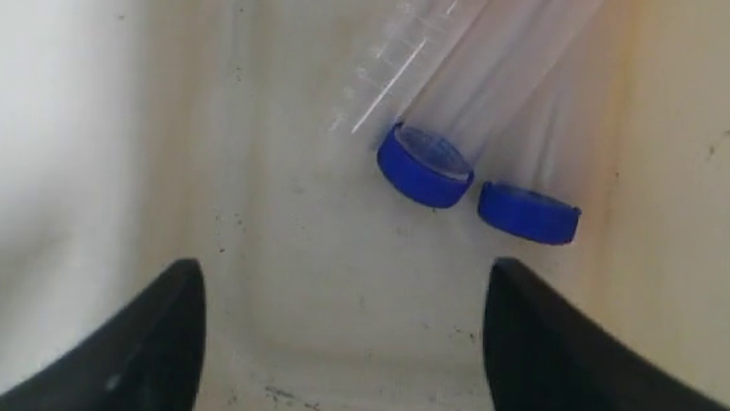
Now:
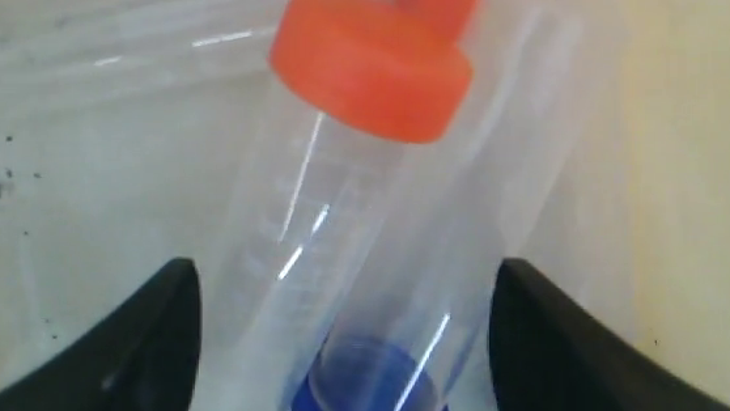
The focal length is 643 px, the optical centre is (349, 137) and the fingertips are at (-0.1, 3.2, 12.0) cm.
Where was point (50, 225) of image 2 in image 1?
[256, 11]
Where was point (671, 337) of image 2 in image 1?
[626, 173]
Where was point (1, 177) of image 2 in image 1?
out of view
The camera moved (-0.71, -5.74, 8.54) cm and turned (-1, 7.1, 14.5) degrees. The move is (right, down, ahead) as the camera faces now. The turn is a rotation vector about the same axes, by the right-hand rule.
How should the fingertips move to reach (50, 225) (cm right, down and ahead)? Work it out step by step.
Same point in image 1: (256, 11)
Lens distortion: small
With the camera's turn undone = (256, 11) rotated by (1, -7.1, -14.5) degrees = (142, 34)
Shift in y = 34 - 225 = -191 px
Pixels from centre = 34 - 137 = -103 px
Depth = (focal length * move down - pixels from centre * move ahead) / shift = (643 * (-5.74) - (-103) * 8.54) / (-191) = (-3690.82 - (-879.62)) / (-191) = -2811.2 / (-191) = 14.7 cm
Right of the camera = (x - centre x) * depth / focal length = (50 - 349) * 14.7 / 643 = -6.8 cm
Down from the camera = (y - centre y) * depth / focal length = (225 - 137) * 14.7 / 643 = 2.0 cm
Offset = (right, down, depth) - fingertips = (-6.8, 2.0, 14.7) - (-0.1, 3.2, 12.0) = (-6.7, -1.2, 2.7) cm
Between the fingers? no
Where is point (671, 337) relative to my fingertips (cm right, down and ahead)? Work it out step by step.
Same point in image 1: (626, 173)
Lens distortion: small
With the camera's turn undone = (626, 173) rotated by (1, -7.1, -14.5) degrees = (535, 103)
Shift in y = 103 - 337 = -234 px
Pixels from centre = 103 - 137 = -34 px
Depth = (focal length * move down - pixels from centre * move ahead) / shift = (643 * (-5.74) - (-34) * 8.54) / (-234) = (-3690.82 - (-290.36)) / (-234) = -3400.46 / (-234) = 14.5 cm
Right of the camera = (x - centre x) * depth / focal length = (671 - 349) * 14.5 / 643 = 7.3 cm
Down from the camera = (y - centre y) * depth / focal length = (337 - 137) * 14.5 / 643 = 4.5 cm
Offset = (right, down, depth) - fingertips = (7.3, 4.5, 14.5) - (-0.1, 3.2, 12.0) = (7.4, 1.3, 2.5) cm
Between the fingers? no
